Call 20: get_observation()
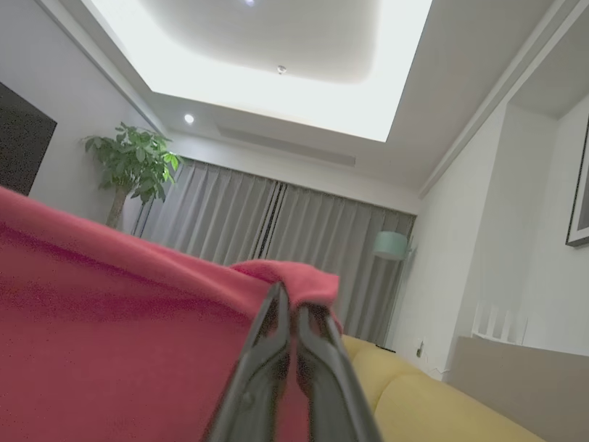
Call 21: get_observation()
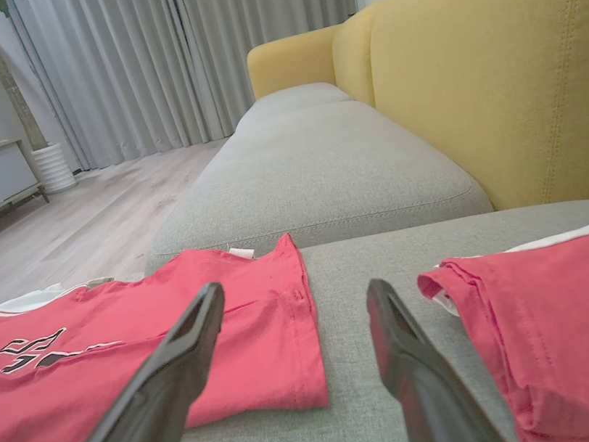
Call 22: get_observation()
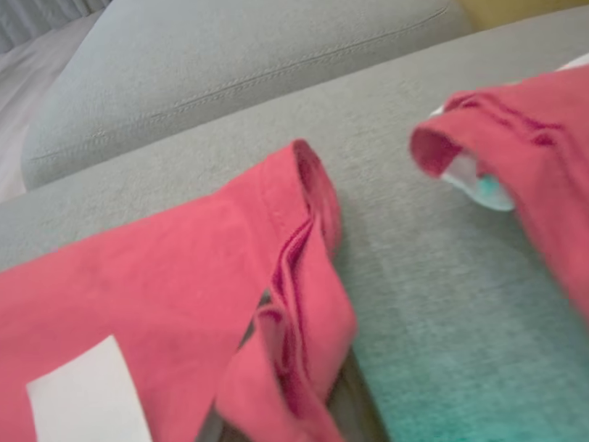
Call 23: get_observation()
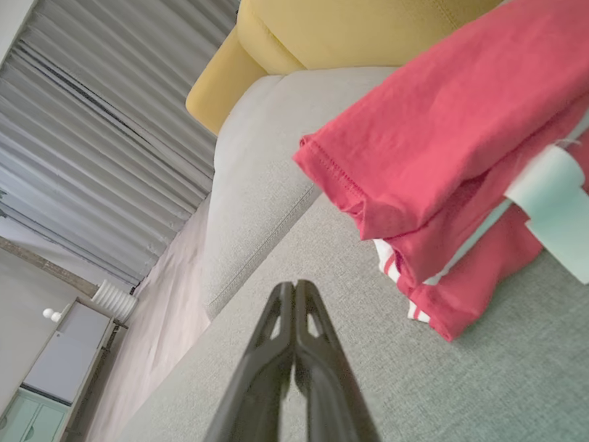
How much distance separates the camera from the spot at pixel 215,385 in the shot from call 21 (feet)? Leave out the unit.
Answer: 0.6
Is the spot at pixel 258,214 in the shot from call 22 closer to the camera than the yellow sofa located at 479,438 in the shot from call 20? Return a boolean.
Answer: true
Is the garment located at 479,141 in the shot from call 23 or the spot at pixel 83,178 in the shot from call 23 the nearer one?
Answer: garment located at 479,141 in the shot from call 23
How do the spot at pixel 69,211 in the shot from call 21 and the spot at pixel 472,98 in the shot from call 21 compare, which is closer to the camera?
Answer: spot at pixel 472,98 in the shot from call 21
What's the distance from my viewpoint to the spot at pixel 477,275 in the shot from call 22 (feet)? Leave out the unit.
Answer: 0.4
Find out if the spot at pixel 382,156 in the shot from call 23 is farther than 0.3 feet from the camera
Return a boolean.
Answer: true
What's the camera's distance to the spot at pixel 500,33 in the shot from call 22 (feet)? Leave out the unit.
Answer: 0.8
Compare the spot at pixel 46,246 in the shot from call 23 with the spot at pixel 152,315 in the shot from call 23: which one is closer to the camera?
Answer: spot at pixel 152,315 in the shot from call 23
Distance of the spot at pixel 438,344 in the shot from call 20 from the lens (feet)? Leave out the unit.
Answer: 6.1
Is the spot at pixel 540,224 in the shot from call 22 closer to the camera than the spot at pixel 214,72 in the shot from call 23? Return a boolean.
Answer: true
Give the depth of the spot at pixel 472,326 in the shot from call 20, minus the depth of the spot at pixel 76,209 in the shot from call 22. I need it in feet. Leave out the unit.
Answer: 4.9
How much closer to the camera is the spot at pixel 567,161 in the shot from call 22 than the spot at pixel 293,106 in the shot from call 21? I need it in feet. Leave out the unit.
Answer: 5.1
